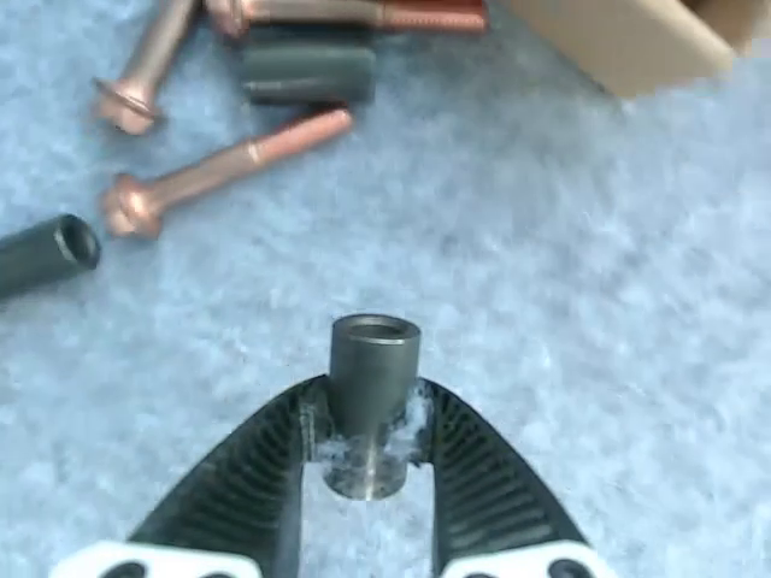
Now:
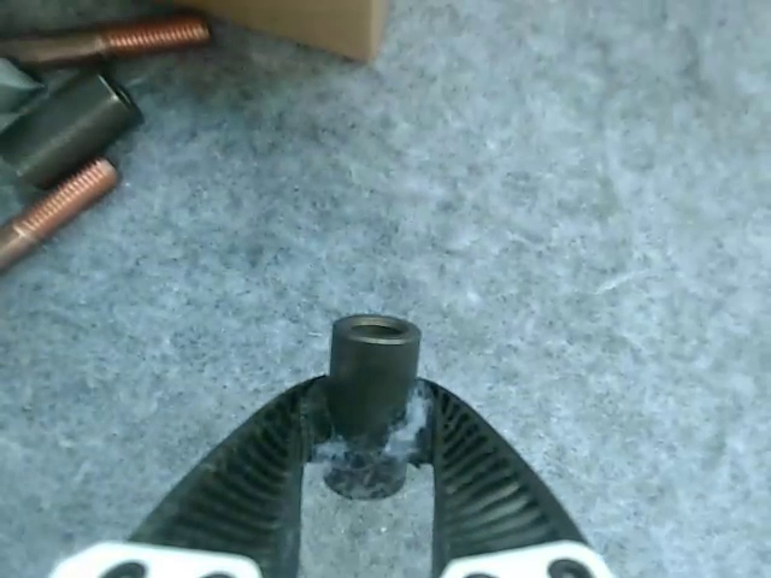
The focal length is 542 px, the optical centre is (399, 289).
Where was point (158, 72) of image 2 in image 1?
[420, 35]
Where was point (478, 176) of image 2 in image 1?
[667, 241]
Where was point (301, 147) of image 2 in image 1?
[526, 160]
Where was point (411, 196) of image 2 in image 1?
[603, 240]
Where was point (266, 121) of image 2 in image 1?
[504, 123]
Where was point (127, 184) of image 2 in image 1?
[354, 138]
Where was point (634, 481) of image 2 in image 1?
[669, 515]
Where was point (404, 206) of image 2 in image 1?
[592, 245]
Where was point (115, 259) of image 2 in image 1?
[324, 205]
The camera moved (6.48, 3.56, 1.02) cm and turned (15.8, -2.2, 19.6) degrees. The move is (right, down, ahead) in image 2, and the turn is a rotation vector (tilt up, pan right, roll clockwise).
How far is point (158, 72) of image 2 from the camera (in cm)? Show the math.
Same point in image 1: (420, 35)
Lens distortion: small
Corrected for the turn = (420, 35) rotated by (-15.8, 2.2, -19.6) degrees = (383, 201)
Shift in x = 383 - 158 = 225 px
Pixels from centre = 383 - 399 = -16 px
Depth = (focal length × move right - pixels from centre × move ahead) / shift = (542 × 6.48 - (-16) × 1.02) / 225 = (3512.16 - (-16.32)) / 225 = 3528.48 / 225 = 15.7 cm
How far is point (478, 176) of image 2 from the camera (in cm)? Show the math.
Same point in image 1: (667, 241)
Lens distortion: small
Corrected for the turn = (667, 241) rotated by (-15.8, 2.2, -19.6) degrees = (684, 297)
Shift in x = 684 - 478 = 206 px
Pixels from centre = 684 - 399 = 285 px
Depth = (focal length × move right - pixels from centre × move ahead) / shift = (542 × 6.48 - 285 × 1.02) / 206 = (3512.16 - 290.7) / 206 = 3221.46 / 206 = 15.6 cm
